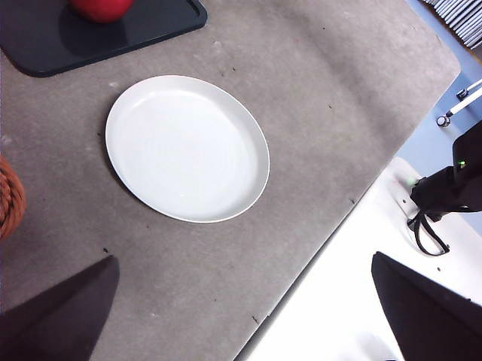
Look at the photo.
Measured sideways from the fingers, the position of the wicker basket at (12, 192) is 6.6 in left.
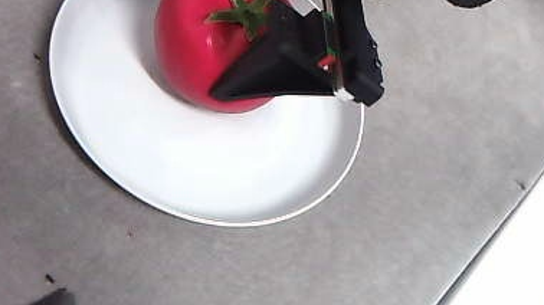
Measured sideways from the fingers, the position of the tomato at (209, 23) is 2.3 in left.
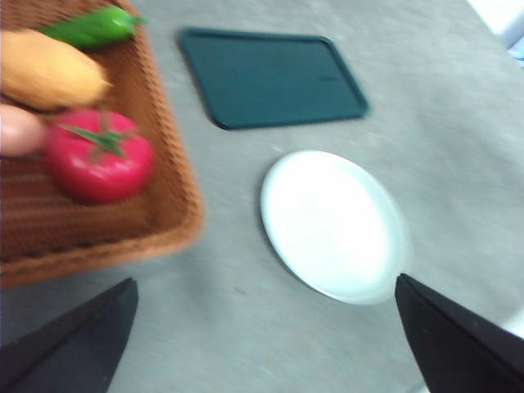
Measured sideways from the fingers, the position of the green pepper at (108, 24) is 6.2 in left.
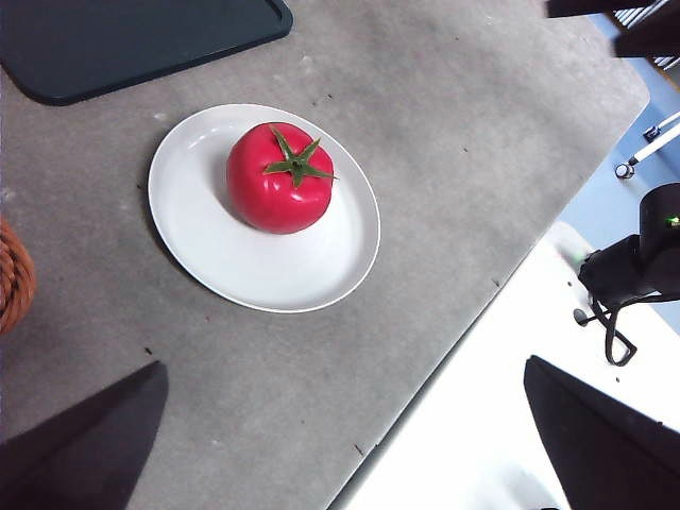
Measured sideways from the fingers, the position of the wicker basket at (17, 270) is 6.5 in left.
